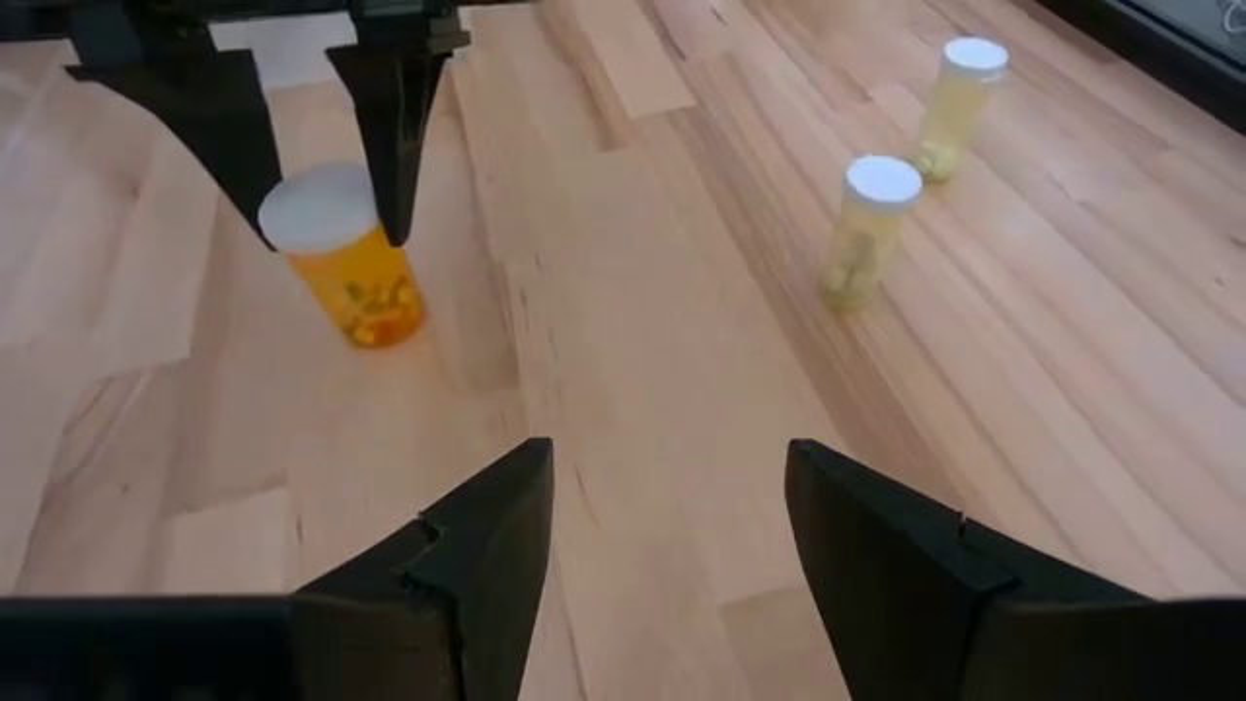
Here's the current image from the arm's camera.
Prompt: Cutting the print down the middle and keeping only the right piece, would you still have most of the white-capped bottle at (976, 57)?
Response: yes

Prompt: A tray lid slides in from the camera's right side. Which is hidden first: the round white cap at (318, 211) or the white-capped bottle at (976, 57)?
Response: the white-capped bottle

